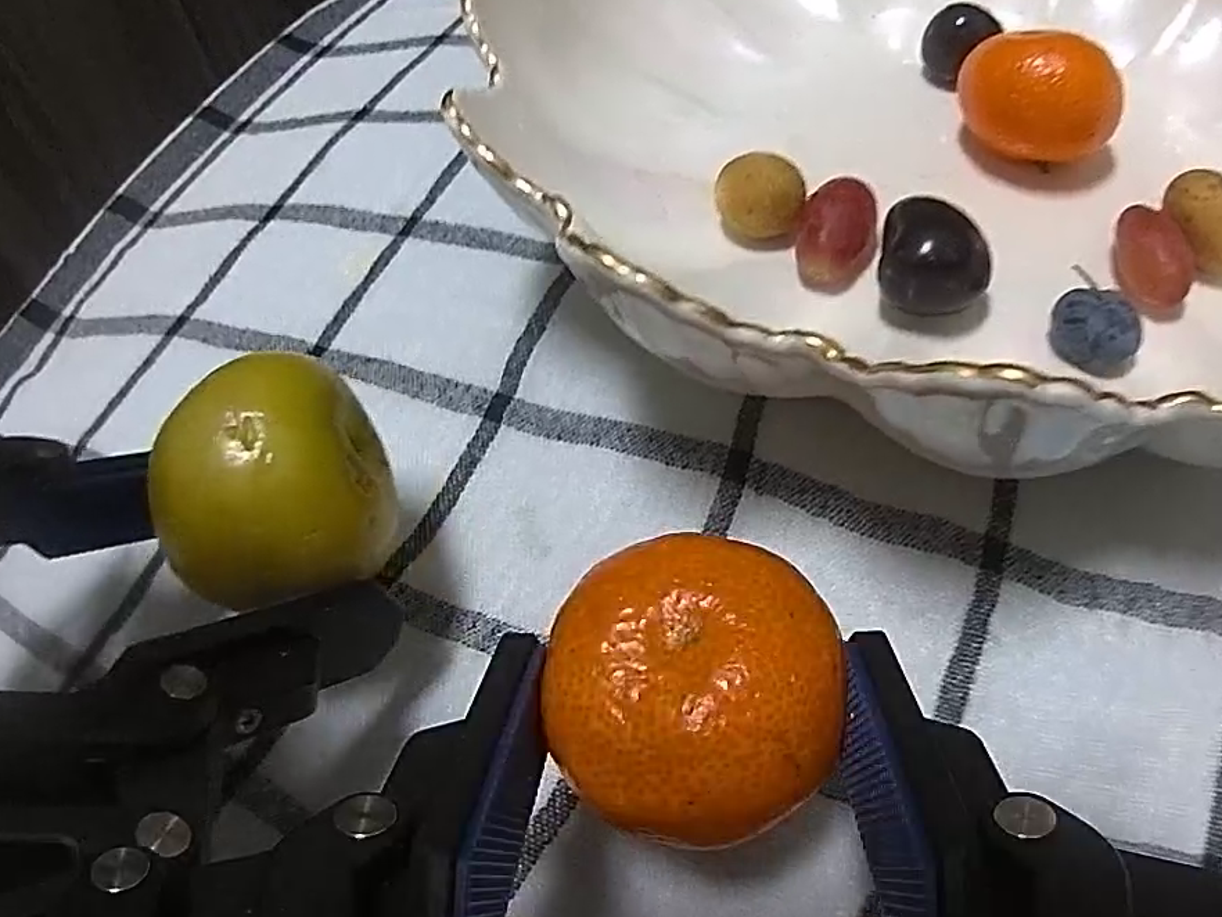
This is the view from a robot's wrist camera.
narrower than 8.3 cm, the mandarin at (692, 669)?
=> yes
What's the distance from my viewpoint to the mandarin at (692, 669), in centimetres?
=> 10.3 cm
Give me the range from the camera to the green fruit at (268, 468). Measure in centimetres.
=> 12.7 cm
